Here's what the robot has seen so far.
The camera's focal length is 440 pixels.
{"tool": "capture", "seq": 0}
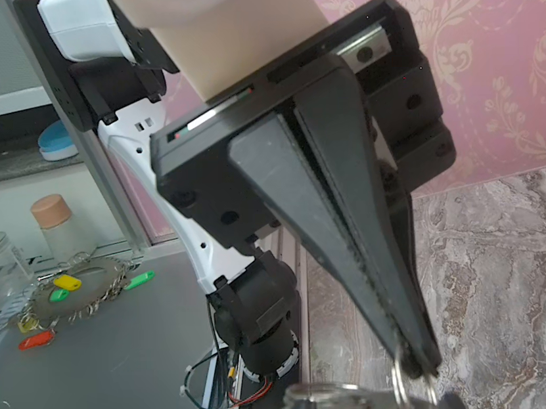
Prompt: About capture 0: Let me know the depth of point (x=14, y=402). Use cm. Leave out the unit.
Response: 67.9

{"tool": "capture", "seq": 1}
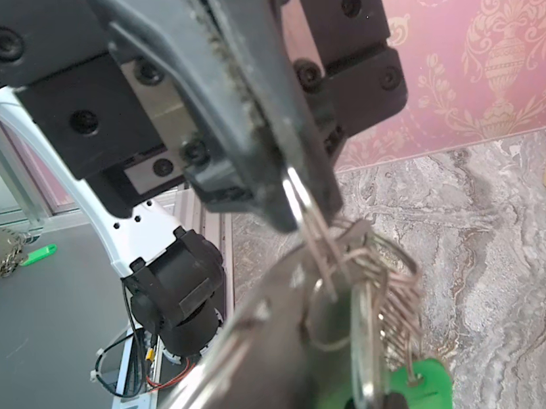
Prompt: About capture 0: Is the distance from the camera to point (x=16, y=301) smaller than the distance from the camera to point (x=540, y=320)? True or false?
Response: False

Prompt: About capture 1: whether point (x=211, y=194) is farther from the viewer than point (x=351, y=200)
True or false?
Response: False

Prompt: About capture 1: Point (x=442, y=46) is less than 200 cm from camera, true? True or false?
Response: True

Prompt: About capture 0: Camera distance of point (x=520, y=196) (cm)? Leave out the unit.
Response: 65.7

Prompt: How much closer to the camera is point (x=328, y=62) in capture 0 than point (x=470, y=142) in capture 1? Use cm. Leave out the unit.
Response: 68.0

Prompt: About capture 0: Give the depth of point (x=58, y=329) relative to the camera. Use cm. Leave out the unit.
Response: 76.4

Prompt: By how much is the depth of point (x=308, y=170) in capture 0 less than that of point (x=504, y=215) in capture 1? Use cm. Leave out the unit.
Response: 48.3

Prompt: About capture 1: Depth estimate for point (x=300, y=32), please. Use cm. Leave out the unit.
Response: 11.9

